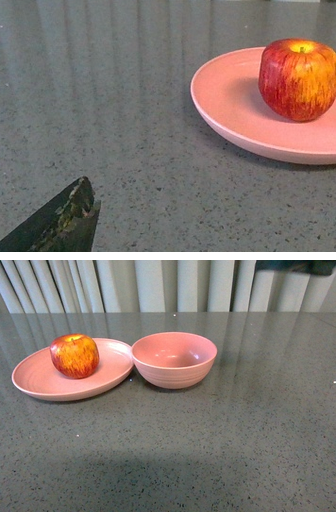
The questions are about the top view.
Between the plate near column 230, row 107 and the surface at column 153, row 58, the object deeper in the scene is the surface at column 153, row 58.
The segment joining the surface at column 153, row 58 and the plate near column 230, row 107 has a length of 162 mm.
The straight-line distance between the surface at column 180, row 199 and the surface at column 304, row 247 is 85 mm.
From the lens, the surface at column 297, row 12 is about 635 mm away.
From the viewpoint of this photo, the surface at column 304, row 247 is 217 mm away.
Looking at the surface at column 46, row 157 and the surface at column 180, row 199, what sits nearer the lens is the surface at column 180, row 199.
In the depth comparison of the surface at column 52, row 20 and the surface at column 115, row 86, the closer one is the surface at column 115, row 86.
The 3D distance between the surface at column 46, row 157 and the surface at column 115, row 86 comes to 126 mm.
